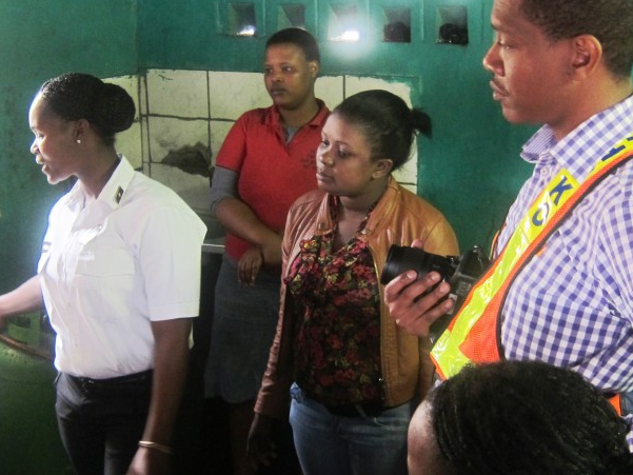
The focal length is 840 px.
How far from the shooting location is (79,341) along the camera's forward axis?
2192 mm

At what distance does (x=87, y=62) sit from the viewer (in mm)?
3585

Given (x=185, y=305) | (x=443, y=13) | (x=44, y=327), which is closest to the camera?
(x=185, y=305)

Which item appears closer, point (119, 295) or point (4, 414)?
point (119, 295)

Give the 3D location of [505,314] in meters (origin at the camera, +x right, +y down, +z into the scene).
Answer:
(0.30, 0.12, 1.35)

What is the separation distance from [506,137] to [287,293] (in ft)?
4.73

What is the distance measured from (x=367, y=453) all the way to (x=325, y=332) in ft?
1.04

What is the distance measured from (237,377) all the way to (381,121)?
4.45 ft

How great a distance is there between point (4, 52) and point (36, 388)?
129cm

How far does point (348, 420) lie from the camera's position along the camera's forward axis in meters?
2.15

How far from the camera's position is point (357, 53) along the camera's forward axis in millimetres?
3496

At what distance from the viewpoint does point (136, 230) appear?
2.13 m

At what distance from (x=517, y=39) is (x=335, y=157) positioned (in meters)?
0.90

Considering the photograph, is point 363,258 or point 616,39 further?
point 363,258

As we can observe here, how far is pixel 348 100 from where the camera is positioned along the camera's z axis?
228 cm

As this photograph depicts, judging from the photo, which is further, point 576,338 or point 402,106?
point 402,106

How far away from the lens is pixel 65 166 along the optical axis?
2183 mm

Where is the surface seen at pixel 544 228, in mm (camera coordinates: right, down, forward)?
(348, -15, 1301)

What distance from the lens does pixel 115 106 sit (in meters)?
2.20

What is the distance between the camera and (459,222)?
349 centimetres

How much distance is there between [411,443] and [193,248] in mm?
1124

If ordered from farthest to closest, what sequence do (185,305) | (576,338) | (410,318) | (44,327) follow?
(44,327) > (185,305) > (410,318) > (576,338)

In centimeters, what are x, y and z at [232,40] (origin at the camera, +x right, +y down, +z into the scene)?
(-38, -88, 370)
